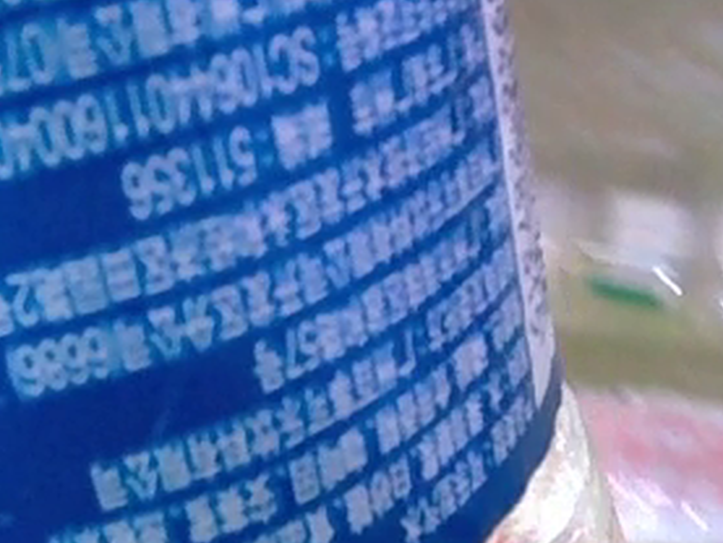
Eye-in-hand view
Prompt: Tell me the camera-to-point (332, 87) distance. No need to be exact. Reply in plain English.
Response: Seen from the camera, point (332, 87) lies at a depth of 6 centimetres.

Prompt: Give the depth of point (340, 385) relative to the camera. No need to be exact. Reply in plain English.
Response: In this image, the depth of point (340, 385) is roughly 6 centimetres.

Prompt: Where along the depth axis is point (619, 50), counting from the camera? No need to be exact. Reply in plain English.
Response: Seen from the camera, point (619, 50) lies at a depth of 46 centimetres.

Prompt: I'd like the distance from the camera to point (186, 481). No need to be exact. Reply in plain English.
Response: Point (186, 481) lies at roughly 6 centimetres from the camera.

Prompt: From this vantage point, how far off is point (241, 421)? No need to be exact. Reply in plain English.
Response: Point (241, 421) sits 6 centimetres from the camera.

